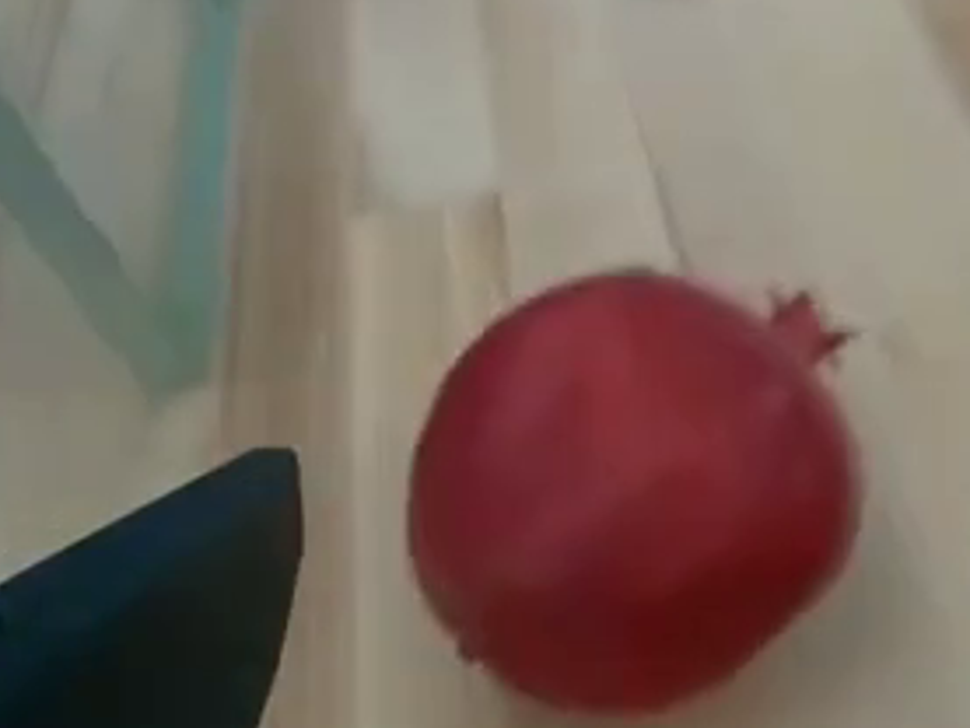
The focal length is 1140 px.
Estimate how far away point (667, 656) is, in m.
0.186
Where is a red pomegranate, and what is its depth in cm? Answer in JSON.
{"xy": [632, 463], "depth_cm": 18.0}
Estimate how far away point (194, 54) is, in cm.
39.6
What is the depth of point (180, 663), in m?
0.079
